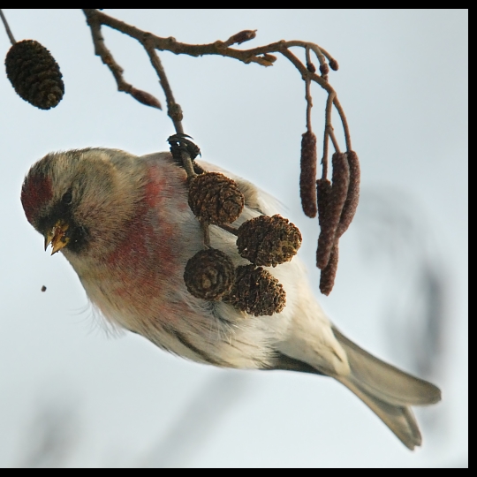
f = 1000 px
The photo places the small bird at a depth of 27.3 cm.
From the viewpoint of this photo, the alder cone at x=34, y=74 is 21.6 cm away.
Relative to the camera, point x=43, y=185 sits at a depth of 26.8 cm.
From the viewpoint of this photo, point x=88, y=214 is 26.9 cm away.
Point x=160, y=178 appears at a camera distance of 27.1 cm.
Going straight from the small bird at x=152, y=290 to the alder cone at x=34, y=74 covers 8.1 cm.
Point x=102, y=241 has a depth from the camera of 27.0 cm.
